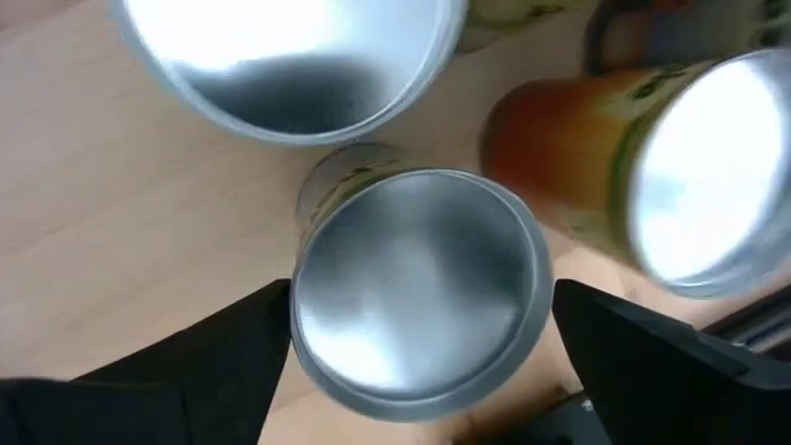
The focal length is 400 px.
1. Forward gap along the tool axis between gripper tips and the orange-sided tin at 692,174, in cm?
0.9
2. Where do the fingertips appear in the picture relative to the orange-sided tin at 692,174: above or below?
Below.
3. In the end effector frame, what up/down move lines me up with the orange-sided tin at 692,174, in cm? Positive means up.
3.1
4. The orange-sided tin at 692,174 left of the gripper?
No.
